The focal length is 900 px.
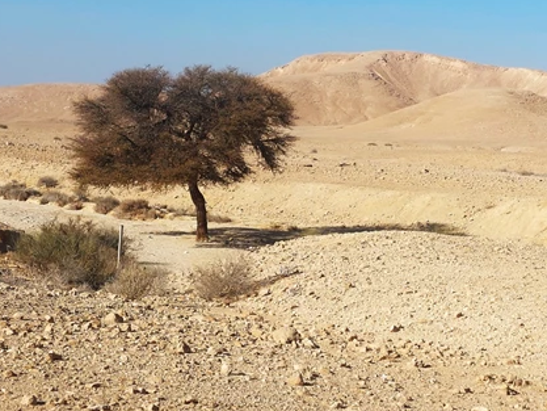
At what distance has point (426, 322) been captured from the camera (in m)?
12.3

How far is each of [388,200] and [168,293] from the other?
17884 millimetres

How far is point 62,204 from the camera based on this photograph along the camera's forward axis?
3302 centimetres

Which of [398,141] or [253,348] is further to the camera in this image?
[398,141]

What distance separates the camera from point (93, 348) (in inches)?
375

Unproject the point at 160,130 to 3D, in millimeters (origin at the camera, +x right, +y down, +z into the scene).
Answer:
(-3104, -2058, 24732)

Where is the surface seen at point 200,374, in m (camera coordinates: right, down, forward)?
(-0.73, 1.69, 9.02)

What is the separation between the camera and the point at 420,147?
221 feet

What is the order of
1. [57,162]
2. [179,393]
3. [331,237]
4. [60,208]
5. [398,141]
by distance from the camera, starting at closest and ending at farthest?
[179,393]
[331,237]
[60,208]
[57,162]
[398,141]

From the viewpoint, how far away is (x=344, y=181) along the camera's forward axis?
3696cm

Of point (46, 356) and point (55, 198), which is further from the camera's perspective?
point (55, 198)

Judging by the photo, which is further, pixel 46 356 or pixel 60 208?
pixel 60 208

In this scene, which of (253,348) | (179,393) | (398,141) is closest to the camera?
(179,393)

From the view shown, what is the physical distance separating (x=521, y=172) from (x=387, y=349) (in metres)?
37.5

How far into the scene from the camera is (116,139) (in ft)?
80.7

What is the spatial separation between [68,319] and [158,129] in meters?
14.7

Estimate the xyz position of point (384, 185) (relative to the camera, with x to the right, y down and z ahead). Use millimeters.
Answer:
(4389, -776, 35361)

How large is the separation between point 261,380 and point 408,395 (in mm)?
1495

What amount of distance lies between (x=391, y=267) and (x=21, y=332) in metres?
7.03

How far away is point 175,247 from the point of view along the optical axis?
2389 cm

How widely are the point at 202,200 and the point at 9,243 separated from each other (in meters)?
6.96

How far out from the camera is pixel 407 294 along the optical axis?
13313 mm

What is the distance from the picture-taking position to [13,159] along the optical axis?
44319mm
